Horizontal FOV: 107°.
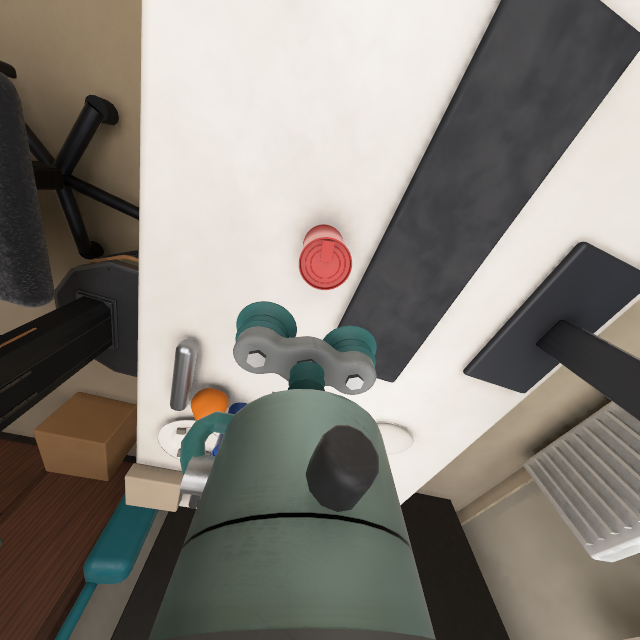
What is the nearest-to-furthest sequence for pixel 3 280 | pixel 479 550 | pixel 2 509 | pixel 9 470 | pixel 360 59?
1. pixel 360 59
2. pixel 3 280
3. pixel 2 509
4. pixel 9 470
5. pixel 479 550

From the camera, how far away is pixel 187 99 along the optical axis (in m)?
0.272

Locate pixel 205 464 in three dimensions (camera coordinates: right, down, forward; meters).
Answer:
(-0.030, 0.038, 0.061)

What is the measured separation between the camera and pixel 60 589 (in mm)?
1246

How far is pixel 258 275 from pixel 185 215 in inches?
5.03

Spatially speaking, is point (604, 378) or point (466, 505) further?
point (466, 505)

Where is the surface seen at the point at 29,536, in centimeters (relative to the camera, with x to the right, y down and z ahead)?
(-166.4, 124.0, 134.7)

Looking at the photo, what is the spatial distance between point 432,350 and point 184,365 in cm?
46.6

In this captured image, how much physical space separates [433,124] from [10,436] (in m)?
2.921

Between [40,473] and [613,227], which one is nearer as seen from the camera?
[613,227]

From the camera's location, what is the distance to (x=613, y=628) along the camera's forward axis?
4.607 feet

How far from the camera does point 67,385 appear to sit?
1463mm

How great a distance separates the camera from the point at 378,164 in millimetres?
306

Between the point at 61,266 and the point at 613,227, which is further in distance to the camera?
the point at 61,266

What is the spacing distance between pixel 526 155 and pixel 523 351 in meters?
0.330

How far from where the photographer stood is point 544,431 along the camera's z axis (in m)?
1.746

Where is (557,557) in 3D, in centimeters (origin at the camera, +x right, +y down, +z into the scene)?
(172.8, 172.8, 171.1)

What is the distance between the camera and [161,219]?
1.101 feet

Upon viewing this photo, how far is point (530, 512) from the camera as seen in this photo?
193.4 centimetres

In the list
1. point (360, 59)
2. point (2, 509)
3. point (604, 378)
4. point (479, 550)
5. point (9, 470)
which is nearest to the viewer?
point (360, 59)

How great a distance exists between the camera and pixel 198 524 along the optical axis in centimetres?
4.7

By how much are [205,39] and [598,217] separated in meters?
0.553

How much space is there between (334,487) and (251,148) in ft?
1.197
